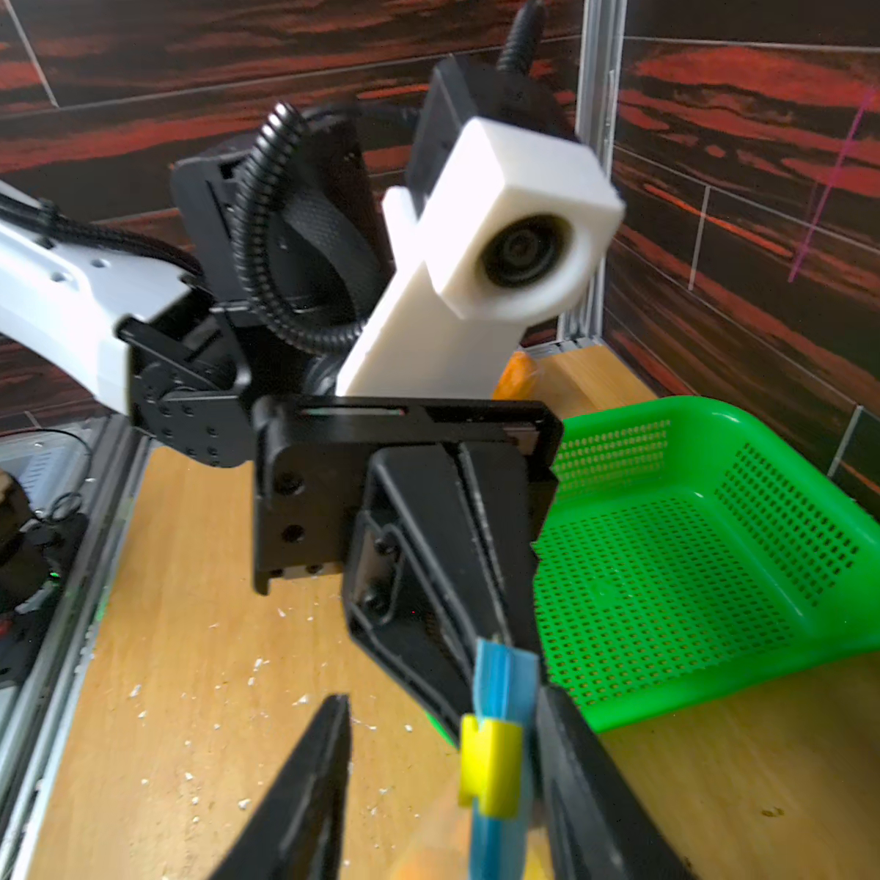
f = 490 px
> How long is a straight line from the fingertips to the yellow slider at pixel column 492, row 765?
Approximately 1.4 cm
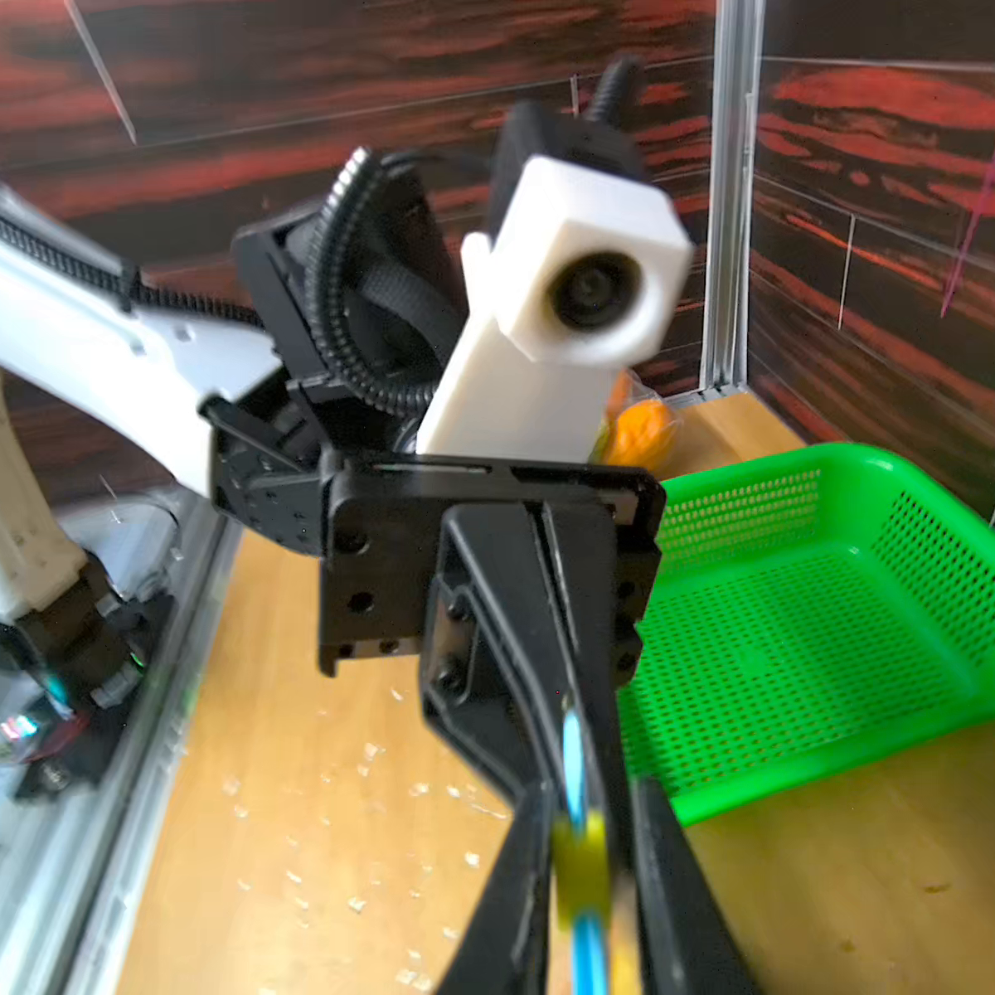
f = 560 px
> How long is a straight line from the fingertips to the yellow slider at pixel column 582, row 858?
Approximately 0.7 cm
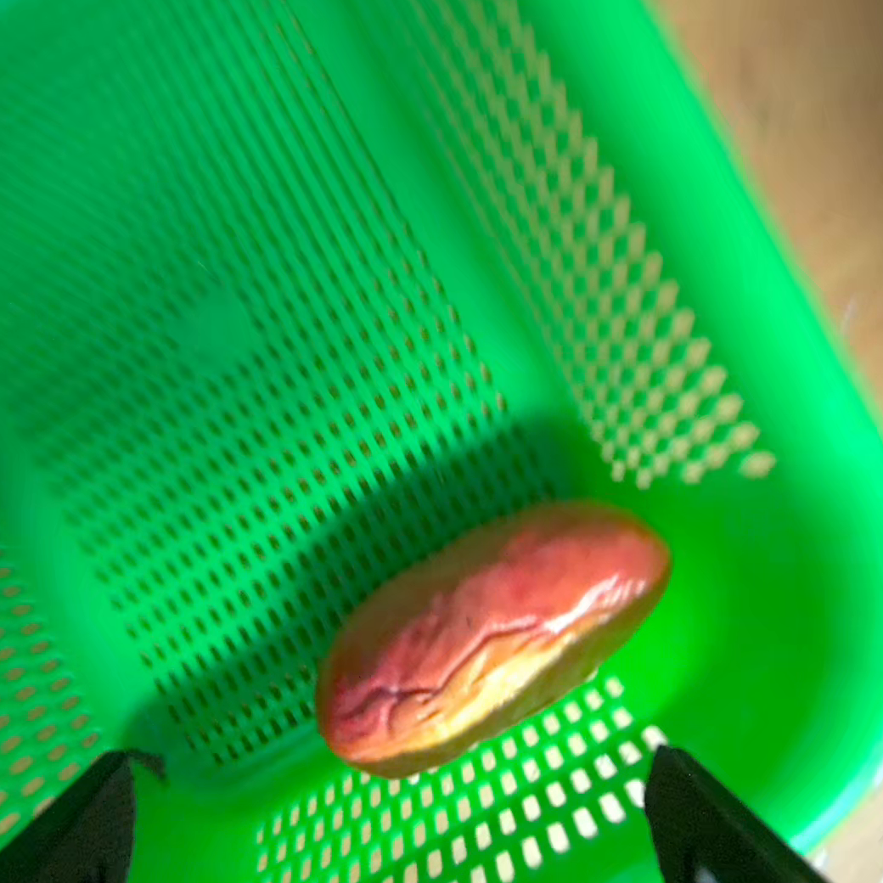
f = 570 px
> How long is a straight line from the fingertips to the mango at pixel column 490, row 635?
Approximately 8.0 cm
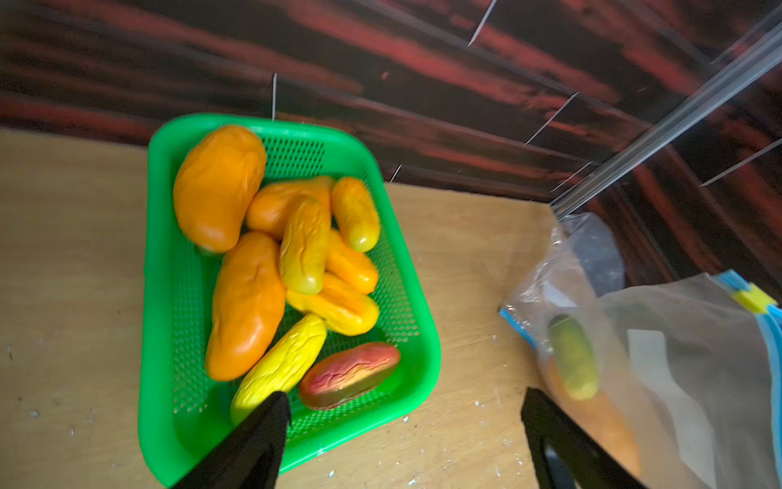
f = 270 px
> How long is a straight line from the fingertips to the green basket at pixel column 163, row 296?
Approximately 24.8 cm
